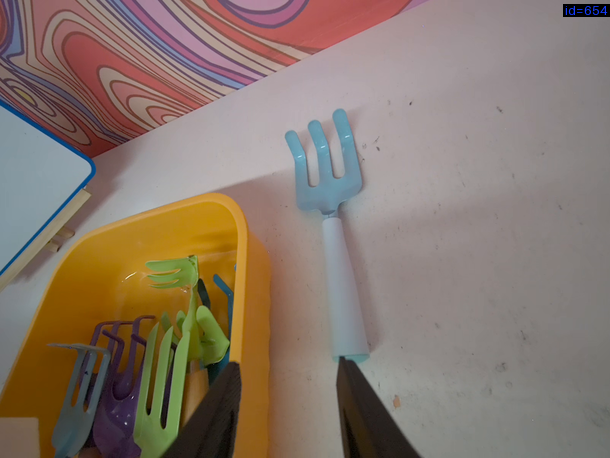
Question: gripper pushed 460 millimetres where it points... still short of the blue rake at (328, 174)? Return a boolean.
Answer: false

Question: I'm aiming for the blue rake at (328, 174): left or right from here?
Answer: right

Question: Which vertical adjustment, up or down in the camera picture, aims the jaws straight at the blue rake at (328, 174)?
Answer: up

